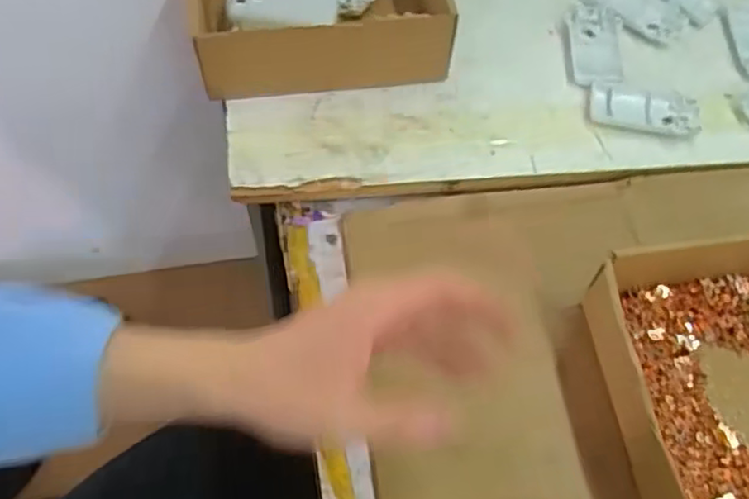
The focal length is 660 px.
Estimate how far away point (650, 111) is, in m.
0.574
